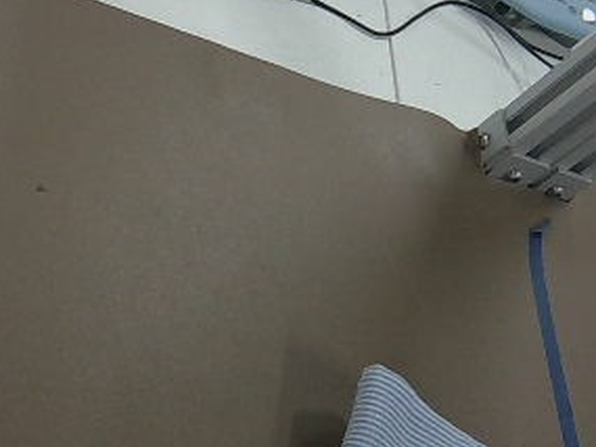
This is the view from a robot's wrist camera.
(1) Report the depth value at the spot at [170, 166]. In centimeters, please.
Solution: about 43.9 centimeters
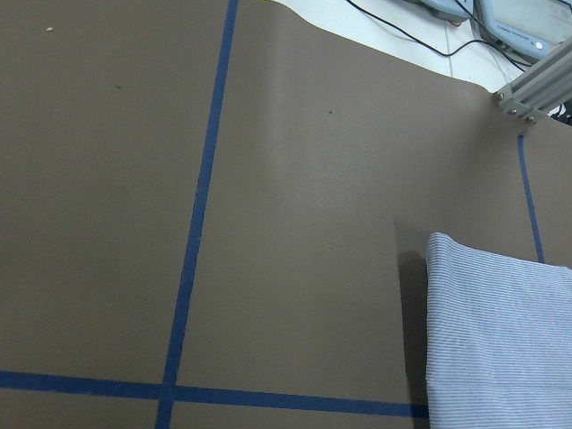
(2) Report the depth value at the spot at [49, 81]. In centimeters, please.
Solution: about 34.3 centimeters
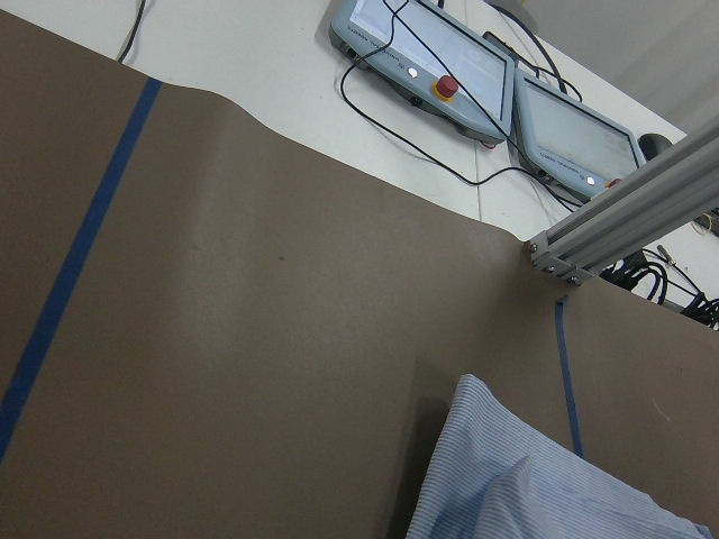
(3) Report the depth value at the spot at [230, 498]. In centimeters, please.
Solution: about 28.4 centimeters
